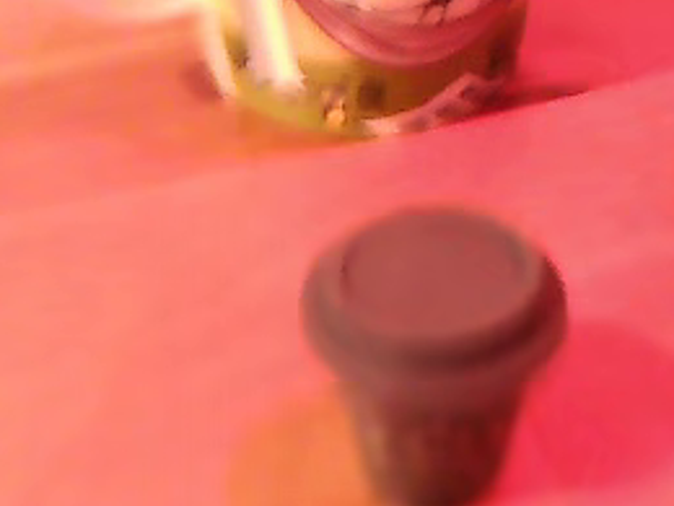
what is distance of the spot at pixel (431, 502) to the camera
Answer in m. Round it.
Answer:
0.17
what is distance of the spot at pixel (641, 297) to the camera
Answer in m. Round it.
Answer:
0.21
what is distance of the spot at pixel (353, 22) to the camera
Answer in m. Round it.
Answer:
0.22
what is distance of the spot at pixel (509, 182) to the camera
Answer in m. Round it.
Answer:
0.23
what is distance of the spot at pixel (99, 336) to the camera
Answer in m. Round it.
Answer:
0.21
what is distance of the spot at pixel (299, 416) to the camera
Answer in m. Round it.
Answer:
0.19
